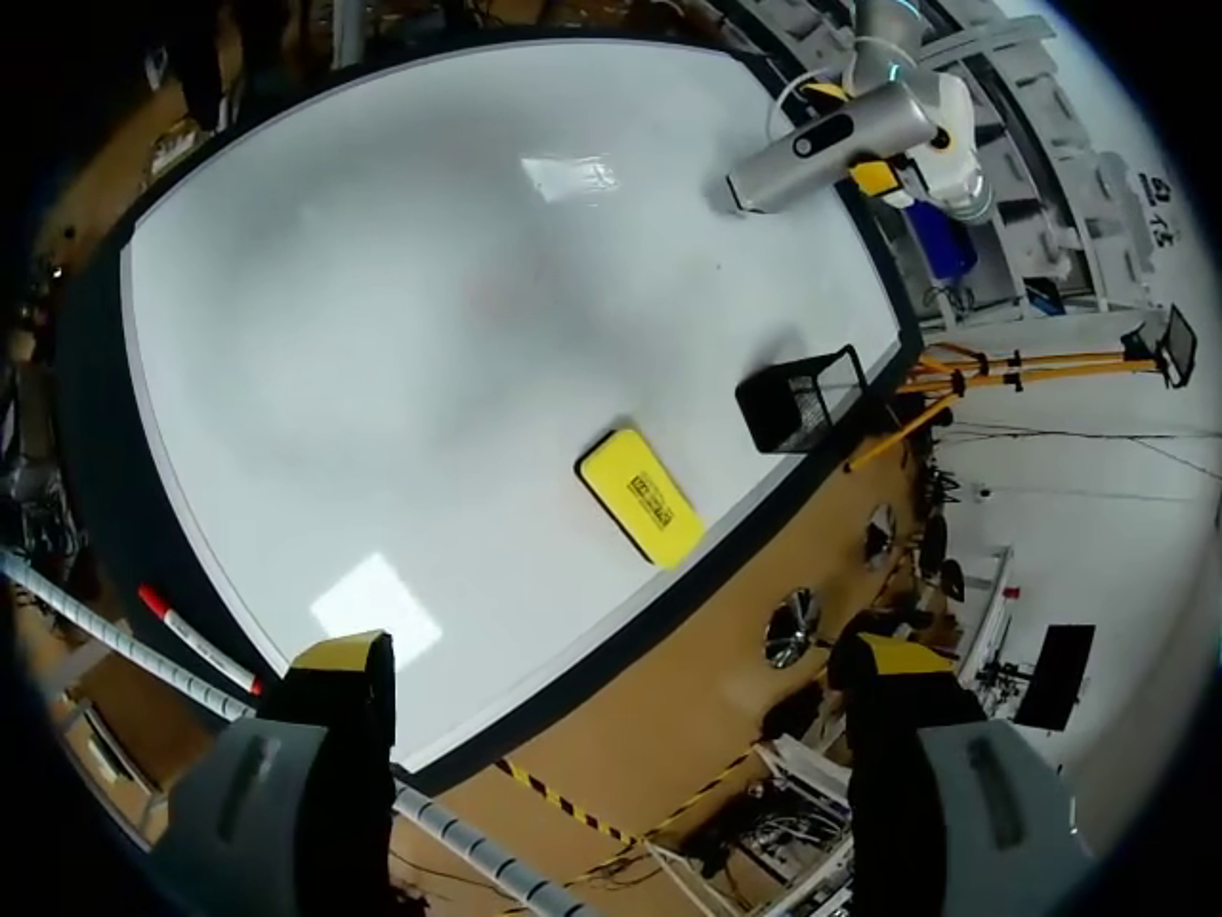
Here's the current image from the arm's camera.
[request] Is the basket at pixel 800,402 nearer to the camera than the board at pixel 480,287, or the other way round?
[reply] the board
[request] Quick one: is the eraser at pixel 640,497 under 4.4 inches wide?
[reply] yes
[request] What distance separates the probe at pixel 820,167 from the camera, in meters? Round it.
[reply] ~0.20 meters
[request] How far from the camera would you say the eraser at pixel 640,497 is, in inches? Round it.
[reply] ~11 inches
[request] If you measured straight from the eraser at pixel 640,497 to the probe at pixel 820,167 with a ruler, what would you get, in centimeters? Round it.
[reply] ~29 centimeters
